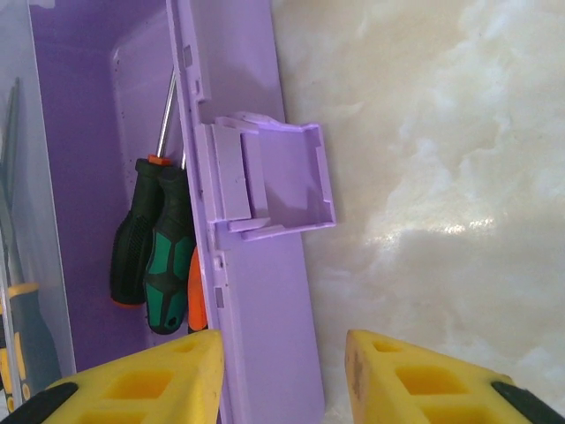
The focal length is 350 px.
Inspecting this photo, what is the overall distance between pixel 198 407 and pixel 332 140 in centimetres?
12.7

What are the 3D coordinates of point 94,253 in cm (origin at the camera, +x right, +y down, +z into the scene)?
(-11.9, 2.4, 21.7)

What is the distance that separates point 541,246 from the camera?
12.3 cm

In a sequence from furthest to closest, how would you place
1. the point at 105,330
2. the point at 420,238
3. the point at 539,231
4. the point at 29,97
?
the point at 105,330, the point at 29,97, the point at 420,238, the point at 539,231

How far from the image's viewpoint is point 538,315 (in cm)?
12.5

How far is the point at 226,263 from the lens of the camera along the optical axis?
0.11 m

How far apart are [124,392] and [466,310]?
0.13 metres

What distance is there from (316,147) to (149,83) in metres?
0.14

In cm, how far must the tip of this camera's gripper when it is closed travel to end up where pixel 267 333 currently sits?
3.8

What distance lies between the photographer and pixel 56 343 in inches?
6.49

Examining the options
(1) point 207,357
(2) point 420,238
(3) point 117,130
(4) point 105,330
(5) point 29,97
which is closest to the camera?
(1) point 207,357

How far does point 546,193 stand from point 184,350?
12.9 cm

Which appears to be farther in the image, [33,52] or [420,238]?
[33,52]

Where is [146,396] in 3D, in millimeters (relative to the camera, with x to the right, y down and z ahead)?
(-28, 37, 71)

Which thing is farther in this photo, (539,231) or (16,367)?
(16,367)

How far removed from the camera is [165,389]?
62 mm

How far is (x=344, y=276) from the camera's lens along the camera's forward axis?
16.5 centimetres

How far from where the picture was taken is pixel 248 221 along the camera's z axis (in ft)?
0.39

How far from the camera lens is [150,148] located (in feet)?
0.76

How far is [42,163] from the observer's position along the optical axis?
6.83 inches

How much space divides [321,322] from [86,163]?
17.8 cm

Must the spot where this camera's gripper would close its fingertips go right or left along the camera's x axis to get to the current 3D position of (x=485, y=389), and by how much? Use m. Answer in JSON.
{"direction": "right", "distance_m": 0.035}

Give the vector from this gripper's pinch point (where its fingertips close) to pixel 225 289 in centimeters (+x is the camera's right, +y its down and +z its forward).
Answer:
(-1.9, -1.2, 1.6)

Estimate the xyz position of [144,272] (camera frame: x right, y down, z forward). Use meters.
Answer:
(-0.084, 0.035, 0.211)

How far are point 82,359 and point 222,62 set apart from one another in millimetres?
185

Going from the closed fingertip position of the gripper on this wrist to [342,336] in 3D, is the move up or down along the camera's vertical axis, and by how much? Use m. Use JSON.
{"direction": "down", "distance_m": 0.023}
